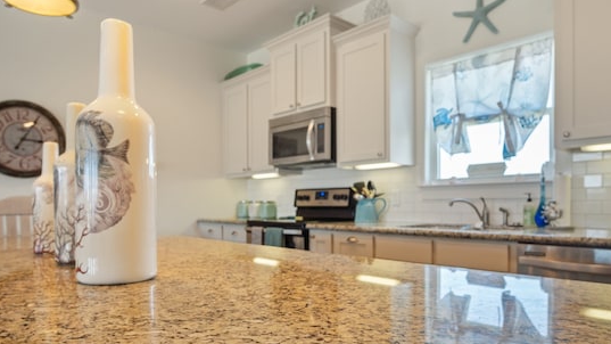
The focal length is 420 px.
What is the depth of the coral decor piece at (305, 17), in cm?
357.2
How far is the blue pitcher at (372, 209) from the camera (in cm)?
308.8
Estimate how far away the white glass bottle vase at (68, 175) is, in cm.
83.7
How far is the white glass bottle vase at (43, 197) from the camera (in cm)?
101.4
